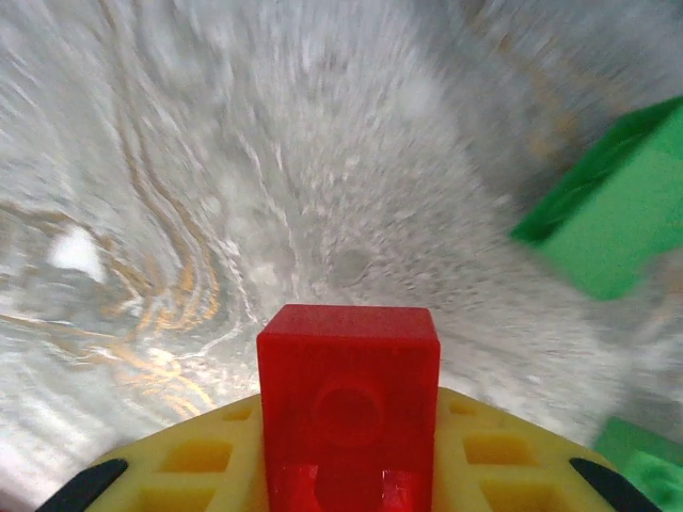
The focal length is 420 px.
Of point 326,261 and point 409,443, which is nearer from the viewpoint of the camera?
point 409,443

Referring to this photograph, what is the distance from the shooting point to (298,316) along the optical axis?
3.12 inches

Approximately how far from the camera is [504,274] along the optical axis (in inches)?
5.08

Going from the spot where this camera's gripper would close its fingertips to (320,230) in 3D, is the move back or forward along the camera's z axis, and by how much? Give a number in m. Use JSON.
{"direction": "forward", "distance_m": 0.041}

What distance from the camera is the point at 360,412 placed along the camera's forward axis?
72 millimetres

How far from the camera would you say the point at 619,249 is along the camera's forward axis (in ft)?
0.308

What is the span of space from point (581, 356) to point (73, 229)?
6.91 inches

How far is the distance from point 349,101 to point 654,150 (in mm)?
79

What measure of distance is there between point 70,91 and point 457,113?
0.414 feet

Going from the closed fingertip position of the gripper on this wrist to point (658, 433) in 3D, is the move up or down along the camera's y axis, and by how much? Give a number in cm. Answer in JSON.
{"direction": "down", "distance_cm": 2.1}

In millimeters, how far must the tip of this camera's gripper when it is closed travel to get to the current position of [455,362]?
55

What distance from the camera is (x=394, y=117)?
0.126 m

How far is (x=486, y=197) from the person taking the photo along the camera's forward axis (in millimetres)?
126

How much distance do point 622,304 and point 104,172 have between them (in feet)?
0.567

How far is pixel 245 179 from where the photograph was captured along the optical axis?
0.135 meters

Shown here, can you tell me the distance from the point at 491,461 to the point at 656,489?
81 mm

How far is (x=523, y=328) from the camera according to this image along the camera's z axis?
0.429 ft

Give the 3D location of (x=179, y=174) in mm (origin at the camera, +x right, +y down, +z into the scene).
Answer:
(-54, -27, 137)

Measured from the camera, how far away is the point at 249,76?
0.425 feet

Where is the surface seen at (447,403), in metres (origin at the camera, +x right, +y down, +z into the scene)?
(0.021, 0.030, 0.083)

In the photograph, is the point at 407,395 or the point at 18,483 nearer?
the point at 407,395

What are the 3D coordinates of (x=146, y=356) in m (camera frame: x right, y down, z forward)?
(-0.071, 0.036, 0.150)

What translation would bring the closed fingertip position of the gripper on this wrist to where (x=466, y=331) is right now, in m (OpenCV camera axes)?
(0.039, -0.011, 0.040)

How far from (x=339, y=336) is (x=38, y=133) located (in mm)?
137

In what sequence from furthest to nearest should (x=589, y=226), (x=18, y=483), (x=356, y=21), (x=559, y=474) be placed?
(x=18, y=483), (x=356, y=21), (x=589, y=226), (x=559, y=474)

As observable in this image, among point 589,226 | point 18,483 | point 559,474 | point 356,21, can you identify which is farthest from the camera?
point 18,483

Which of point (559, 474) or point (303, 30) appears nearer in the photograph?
point (559, 474)
